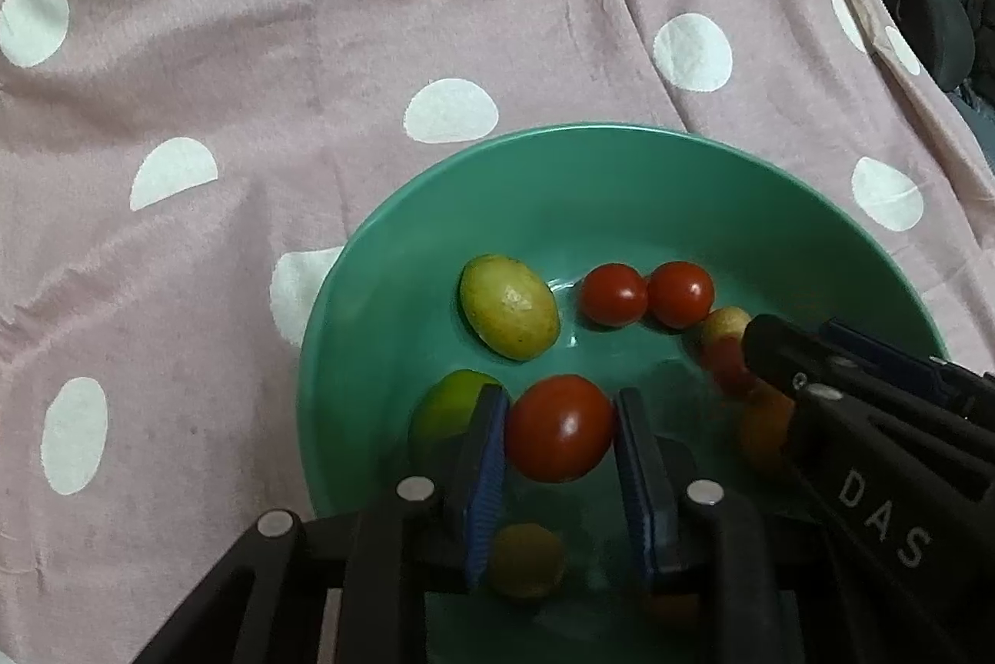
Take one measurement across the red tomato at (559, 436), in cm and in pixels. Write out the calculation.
True size ≈ 2.6 cm
Opposite edges: (559, 375), (559, 482)
Size in pixels = 482 - 375 = 107 px
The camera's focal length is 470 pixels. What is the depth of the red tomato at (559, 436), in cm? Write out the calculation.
Depth = focal length × true size / size in pixels = 470 × 2.6 / 107 = 11.4 cm
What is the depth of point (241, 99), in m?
0.243
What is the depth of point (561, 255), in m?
0.212
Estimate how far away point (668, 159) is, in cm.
19.5
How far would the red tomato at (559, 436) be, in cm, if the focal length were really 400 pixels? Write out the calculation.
Depth = focal length × true size / size in pixels = 400 × 2.6 / 107 = 9.7 cm
